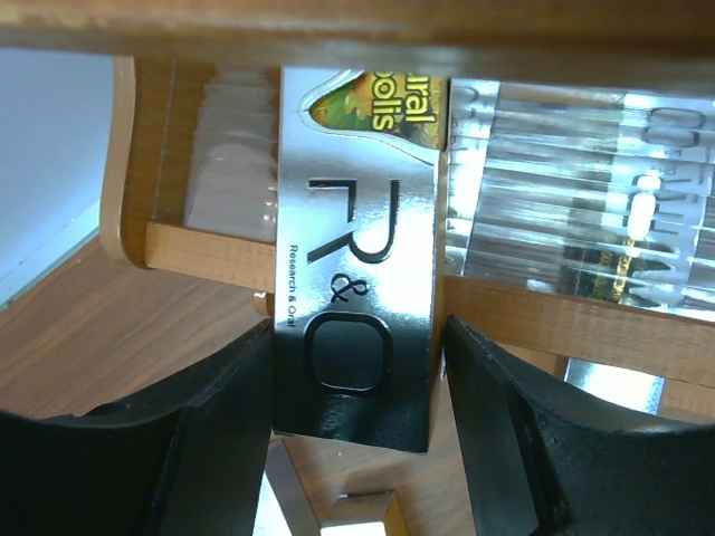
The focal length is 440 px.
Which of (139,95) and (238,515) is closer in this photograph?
(238,515)

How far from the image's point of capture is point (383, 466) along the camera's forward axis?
13.04 inches

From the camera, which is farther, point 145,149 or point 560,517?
point 145,149

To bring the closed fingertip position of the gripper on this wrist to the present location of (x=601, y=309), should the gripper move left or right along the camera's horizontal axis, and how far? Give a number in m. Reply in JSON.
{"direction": "right", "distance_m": 0.078}

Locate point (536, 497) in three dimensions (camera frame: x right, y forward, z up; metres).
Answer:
(0.027, 0.070, -0.036)

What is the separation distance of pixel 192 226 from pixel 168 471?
0.461ft

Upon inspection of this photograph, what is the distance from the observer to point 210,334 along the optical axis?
1.202ft

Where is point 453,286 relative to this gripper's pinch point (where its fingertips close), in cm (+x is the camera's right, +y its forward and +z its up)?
(3.2, 0.4, 1.4)

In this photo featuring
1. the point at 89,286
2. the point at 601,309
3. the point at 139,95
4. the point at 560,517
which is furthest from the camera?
the point at 89,286

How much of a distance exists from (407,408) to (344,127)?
77 mm

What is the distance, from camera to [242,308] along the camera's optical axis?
1.171 ft

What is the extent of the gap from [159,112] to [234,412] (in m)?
0.14

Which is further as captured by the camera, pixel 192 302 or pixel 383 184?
pixel 192 302

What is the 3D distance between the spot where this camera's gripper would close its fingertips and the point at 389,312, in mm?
34

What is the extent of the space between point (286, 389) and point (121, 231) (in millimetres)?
104

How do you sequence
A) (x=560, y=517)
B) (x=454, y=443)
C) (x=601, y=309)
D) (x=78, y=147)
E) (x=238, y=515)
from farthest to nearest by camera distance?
(x=78, y=147) → (x=454, y=443) → (x=601, y=309) → (x=238, y=515) → (x=560, y=517)

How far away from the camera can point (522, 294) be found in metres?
0.15

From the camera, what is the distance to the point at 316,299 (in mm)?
121

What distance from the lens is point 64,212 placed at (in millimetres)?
395

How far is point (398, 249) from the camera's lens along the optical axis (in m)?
0.12

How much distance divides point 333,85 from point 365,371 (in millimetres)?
78

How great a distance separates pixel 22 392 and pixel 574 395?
0.52m

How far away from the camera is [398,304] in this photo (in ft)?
0.38

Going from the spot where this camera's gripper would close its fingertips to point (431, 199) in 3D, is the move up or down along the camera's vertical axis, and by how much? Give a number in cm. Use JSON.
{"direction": "up", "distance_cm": 3.7}

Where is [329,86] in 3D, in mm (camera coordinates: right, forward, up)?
(-10, 119, 51)

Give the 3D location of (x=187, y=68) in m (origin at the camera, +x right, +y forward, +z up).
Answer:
(-0.076, 0.185, 0.088)

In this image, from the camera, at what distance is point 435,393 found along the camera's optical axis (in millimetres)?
126
